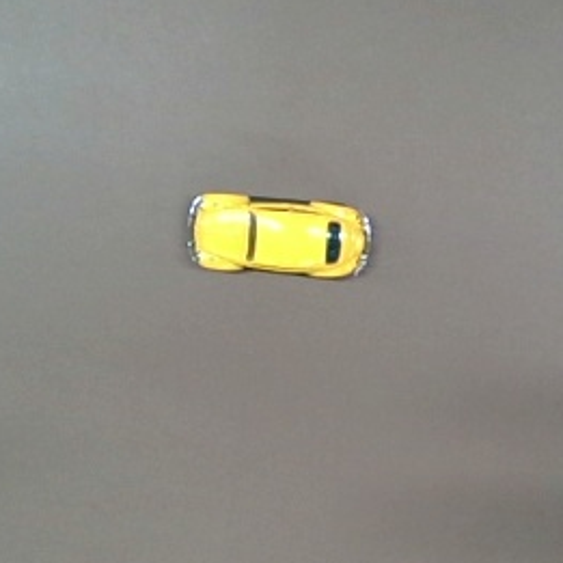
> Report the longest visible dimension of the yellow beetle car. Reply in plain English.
11.3 cm.
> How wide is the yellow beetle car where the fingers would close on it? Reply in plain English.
Just about 4.4 cm.
